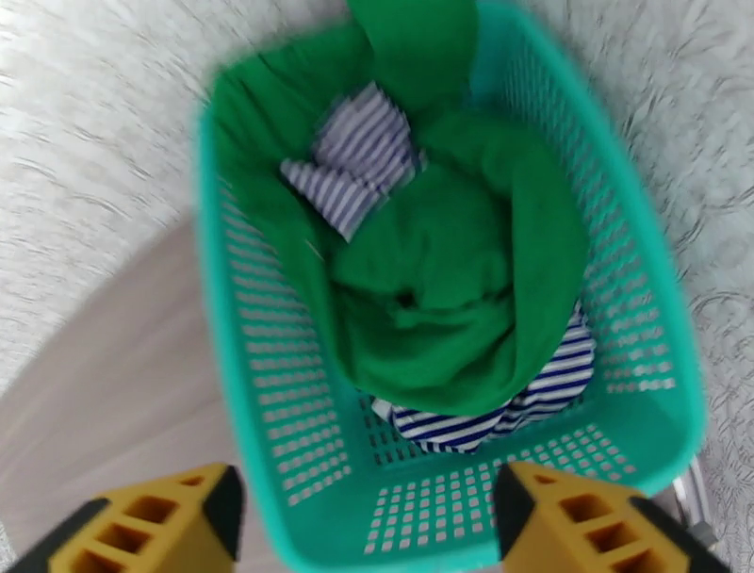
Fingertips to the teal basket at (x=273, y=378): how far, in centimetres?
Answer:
15.8 cm
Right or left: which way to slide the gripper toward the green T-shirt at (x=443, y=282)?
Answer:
Right
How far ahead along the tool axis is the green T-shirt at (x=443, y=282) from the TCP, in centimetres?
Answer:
14.7 cm
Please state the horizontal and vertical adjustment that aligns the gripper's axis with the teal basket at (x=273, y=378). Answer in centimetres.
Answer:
6.4 cm left and 7.0 cm down
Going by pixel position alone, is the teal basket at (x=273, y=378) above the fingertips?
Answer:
Yes
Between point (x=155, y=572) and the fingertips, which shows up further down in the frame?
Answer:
Point (x=155, y=572)
